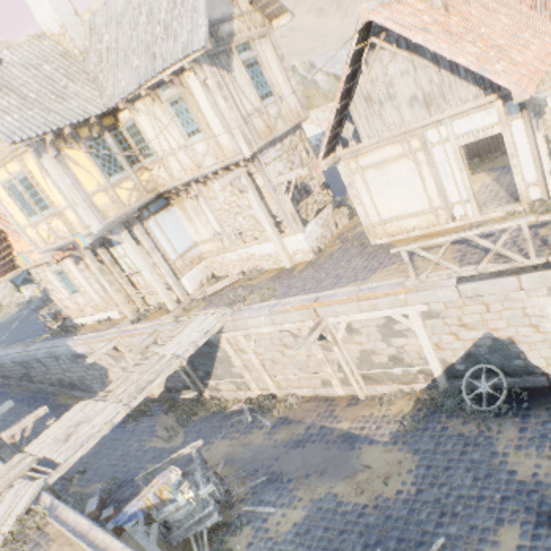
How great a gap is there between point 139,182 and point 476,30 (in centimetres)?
1191

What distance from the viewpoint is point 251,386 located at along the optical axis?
18.0 metres

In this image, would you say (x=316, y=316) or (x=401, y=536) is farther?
(x=316, y=316)

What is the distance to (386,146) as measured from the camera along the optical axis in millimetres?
14620

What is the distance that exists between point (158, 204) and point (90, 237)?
3.16 m

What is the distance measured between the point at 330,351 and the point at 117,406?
6080 millimetres

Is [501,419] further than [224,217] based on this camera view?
No

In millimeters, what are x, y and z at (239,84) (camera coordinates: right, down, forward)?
(-950, -5834, 17094)

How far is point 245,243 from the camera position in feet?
65.2

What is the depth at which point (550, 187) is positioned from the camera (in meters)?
12.5

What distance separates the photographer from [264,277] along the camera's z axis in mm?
19104

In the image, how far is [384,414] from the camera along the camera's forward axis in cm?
1380

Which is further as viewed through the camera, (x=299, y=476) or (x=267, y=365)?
(x=267, y=365)

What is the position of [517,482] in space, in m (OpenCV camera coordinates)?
(5.10, 4.36, 9.56)

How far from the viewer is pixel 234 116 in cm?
1669

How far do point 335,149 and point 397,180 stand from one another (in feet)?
6.70

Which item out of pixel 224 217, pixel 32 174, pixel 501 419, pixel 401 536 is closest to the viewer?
pixel 401 536

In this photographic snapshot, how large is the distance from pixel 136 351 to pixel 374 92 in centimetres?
1149

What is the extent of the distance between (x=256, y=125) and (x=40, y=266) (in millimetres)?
13250

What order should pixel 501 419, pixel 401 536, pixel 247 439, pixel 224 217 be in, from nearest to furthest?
pixel 401 536
pixel 501 419
pixel 247 439
pixel 224 217

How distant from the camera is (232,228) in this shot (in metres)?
19.8

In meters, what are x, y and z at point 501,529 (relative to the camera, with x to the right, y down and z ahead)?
(4.42, 4.99, 8.82)

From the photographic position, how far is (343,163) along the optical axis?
51.4 ft
